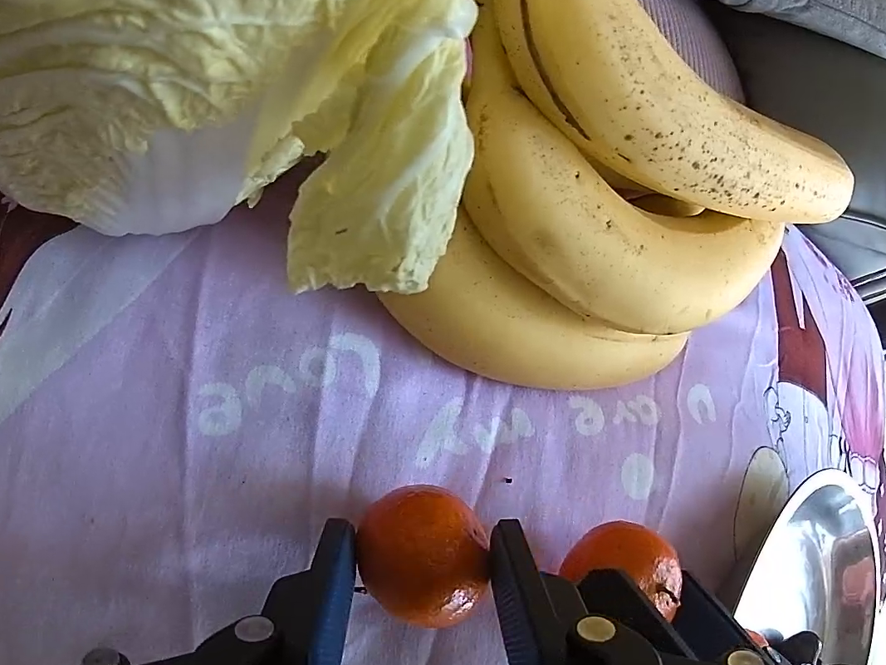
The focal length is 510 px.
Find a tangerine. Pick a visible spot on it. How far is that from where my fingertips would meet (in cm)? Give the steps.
Where the fingertips would meet: pixel (418, 537), depth ≈ 13.1 cm
Tangerine: pixel (422, 547), depth ≈ 12.2 cm
Forward = object depth - fingertip depth = 12.2 - 13.1 = -0.9 cm
Right of the fingertips ≈ 0.1 cm
Down from the fingertips ≈ 0.0 cm
Total distance = √(forward² + right² + down²) = √((-0.9)² + 0.1² + 0.0²) = 0.9 cm
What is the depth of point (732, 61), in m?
0.36
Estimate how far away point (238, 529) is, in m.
0.14
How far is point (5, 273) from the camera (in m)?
0.12
